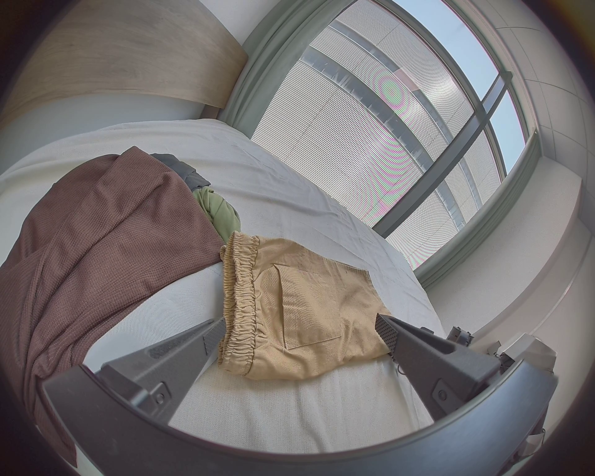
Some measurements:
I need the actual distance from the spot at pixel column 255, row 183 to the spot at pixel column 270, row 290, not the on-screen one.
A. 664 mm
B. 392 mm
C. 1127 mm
B.
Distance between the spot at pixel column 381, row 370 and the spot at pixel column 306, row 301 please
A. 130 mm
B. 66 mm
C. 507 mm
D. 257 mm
D.
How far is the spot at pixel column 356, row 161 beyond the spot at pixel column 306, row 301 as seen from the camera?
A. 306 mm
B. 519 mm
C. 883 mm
C.
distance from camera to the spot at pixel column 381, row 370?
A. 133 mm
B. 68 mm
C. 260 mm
C.
